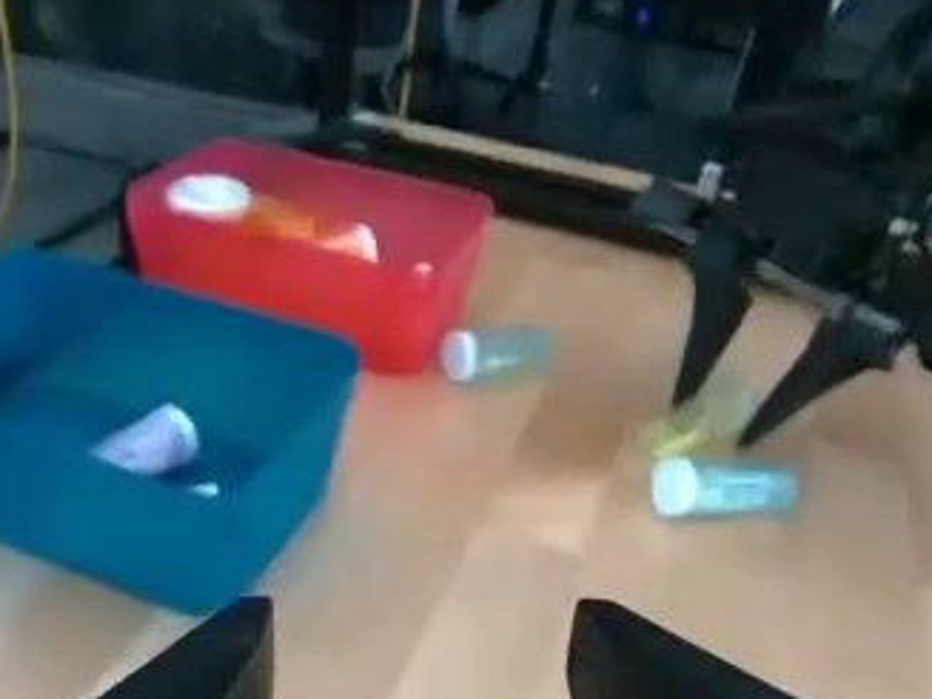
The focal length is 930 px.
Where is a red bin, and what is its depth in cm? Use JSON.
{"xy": [383, 303], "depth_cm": 48.1}
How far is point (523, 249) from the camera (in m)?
0.667
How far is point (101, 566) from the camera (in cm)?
35.4
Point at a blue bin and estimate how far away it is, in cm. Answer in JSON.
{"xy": [35, 352], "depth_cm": 46.2}
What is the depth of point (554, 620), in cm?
36.9
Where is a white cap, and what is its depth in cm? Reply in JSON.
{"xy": [206, 195], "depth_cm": 50.7}
